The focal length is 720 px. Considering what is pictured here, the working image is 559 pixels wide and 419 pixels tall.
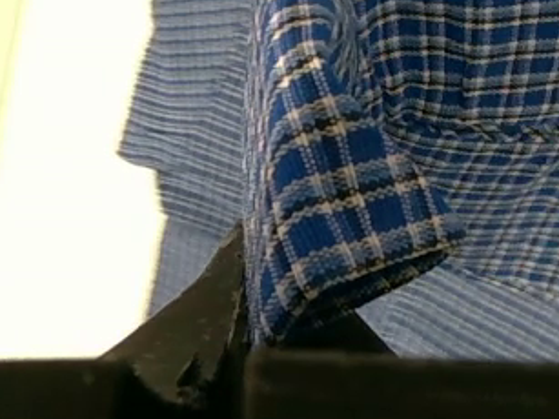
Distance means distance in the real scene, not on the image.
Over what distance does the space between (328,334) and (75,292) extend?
18.98 inches

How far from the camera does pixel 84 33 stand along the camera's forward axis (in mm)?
472

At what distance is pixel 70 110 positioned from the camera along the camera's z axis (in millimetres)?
499

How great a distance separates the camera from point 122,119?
0.47m

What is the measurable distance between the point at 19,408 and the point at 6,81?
0.54m

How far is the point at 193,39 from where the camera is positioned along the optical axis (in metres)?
0.41

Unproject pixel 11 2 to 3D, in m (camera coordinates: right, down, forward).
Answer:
(-0.184, -0.143, 0.489)

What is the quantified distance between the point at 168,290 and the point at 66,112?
0.14 m

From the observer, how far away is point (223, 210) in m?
0.43

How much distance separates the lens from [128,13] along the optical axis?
1.460ft

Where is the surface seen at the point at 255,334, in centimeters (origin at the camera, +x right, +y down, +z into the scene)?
(-0.3, 1.5, 9.0)

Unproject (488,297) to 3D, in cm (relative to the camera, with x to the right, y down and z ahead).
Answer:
(10.1, 4.2, 34.5)

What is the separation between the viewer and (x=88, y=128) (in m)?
0.49

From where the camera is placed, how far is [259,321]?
0.09 m

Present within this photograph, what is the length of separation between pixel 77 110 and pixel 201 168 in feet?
0.39

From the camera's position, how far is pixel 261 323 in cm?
9.2
